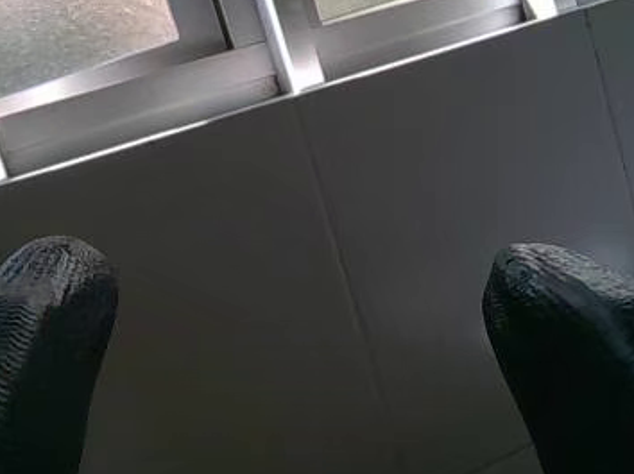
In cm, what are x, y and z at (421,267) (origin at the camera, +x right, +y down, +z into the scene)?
(5.6, 1.6, 40.5)

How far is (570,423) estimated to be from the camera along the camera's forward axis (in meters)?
0.08

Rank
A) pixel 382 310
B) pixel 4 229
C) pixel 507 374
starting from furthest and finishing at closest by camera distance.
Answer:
pixel 382 310
pixel 4 229
pixel 507 374

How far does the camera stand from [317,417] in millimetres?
392

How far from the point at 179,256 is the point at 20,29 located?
0.654 ft

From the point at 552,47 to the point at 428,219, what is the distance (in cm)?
12.6

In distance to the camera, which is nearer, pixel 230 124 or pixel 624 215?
pixel 230 124

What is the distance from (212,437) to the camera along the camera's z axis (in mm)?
371

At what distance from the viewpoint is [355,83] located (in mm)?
383

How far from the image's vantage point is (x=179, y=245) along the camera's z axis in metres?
0.36

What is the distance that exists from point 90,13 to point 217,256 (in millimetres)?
198

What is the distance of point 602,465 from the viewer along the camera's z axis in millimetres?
77

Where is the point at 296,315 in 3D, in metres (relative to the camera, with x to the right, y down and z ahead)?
(-0.011, 0.040, 0.382)

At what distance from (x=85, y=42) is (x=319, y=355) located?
0.804 feet

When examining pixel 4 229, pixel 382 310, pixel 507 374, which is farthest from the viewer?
pixel 382 310

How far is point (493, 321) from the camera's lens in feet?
0.33

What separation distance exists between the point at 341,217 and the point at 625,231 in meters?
0.18

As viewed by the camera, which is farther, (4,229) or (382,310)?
(382,310)

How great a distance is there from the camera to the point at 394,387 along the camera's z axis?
0.41 m

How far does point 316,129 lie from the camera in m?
0.38

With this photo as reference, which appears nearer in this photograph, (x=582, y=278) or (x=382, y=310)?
(x=582, y=278)

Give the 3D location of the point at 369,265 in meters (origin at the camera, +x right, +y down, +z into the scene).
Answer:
(0.027, 0.015, 0.394)

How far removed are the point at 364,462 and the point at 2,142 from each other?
0.27 m
